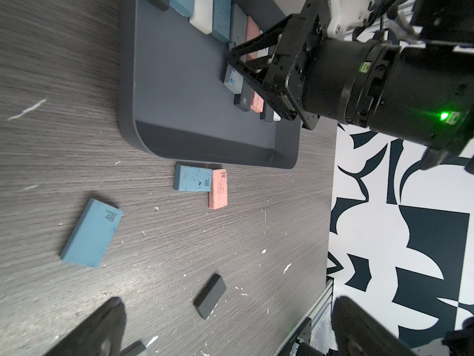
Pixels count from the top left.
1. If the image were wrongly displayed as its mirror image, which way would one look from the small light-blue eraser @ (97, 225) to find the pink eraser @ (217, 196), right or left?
Left.
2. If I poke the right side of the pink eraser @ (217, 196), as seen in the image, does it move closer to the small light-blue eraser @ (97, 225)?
Yes.
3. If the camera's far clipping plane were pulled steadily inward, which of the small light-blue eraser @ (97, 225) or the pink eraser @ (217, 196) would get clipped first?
The pink eraser.
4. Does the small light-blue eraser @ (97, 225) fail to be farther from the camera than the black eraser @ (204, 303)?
Yes.
